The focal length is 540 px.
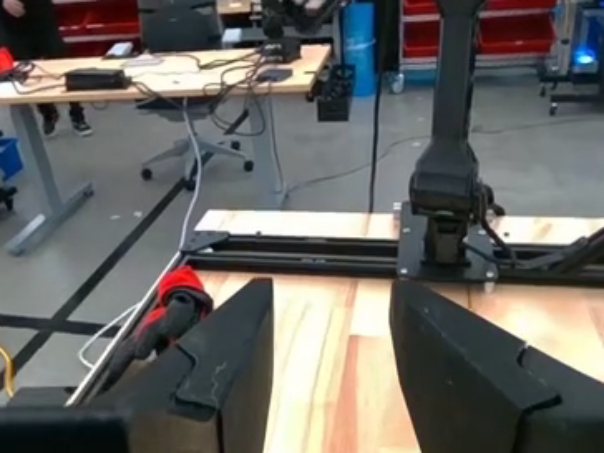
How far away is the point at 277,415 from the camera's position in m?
0.543

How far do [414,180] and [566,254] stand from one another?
0.698 feet

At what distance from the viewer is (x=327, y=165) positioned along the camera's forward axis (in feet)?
10.656

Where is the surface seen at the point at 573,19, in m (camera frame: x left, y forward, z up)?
(-1.928, 3.818, 1.479)

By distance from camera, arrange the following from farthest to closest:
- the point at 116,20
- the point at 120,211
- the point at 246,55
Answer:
1. the point at 116,20
2. the point at 120,211
3. the point at 246,55

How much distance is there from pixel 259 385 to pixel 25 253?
285.5 centimetres

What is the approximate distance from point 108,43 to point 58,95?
2.919 m

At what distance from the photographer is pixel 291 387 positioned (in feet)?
1.880

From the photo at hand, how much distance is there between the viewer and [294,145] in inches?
140.26

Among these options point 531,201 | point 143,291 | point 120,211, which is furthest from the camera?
point 120,211

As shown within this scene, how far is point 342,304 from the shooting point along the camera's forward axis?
69.4 cm

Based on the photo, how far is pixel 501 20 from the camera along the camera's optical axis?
13.706 ft

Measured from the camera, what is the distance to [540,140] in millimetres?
3361

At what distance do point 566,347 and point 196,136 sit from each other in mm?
2870

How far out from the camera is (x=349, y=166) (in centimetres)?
320.1

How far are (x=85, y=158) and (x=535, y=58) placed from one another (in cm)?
350.4

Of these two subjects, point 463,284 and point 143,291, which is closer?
point 463,284

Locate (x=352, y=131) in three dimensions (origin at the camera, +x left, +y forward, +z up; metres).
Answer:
(-0.345, 3.710, 0.655)

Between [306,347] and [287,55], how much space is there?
185.9 centimetres

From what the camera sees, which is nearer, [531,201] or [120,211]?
[531,201]

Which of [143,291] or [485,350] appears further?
[143,291]

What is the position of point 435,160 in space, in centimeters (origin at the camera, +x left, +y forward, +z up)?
(-16.1, 65.3, 8.1)

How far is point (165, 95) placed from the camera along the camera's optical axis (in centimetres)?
202.7
